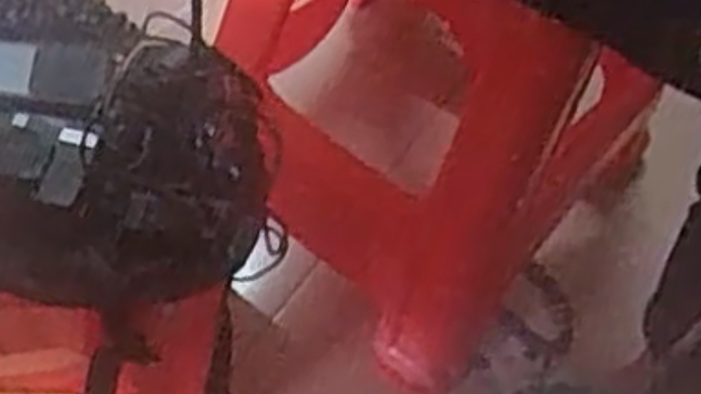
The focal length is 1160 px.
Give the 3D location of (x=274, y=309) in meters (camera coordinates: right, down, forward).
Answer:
(-0.076, 0.112, 1.170)

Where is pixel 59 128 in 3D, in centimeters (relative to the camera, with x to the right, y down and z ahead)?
(-19.7, -4.6, 77.3)

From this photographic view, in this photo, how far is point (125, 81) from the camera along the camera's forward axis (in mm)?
791

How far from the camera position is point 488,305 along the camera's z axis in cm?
109.4

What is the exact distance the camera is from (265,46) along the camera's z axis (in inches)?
42.95

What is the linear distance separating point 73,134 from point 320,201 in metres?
0.37

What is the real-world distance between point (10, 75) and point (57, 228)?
12.0cm

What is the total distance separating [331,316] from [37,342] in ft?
1.25

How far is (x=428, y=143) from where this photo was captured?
1421mm

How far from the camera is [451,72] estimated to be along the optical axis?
4.388 ft

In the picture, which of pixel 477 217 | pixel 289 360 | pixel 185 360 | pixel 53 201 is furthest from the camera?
pixel 289 360

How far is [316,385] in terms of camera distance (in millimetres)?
1137

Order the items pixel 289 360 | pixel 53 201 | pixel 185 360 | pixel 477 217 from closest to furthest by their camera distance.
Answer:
pixel 53 201
pixel 185 360
pixel 477 217
pixel 289 360

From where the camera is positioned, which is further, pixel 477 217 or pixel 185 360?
pixel 477 217

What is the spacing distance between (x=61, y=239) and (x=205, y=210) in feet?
0.33

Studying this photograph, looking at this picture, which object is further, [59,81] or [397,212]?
[397,212]

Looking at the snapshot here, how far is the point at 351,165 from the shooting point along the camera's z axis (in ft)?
3.50

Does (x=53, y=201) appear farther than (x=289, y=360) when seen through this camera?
No

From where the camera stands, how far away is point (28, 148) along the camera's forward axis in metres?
0.76

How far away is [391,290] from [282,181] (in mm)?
145

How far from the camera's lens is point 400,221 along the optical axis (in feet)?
3.54

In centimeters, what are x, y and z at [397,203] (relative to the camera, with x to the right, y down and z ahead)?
(4.0, 0.5, 107.0)

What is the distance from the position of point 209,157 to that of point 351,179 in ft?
0.95
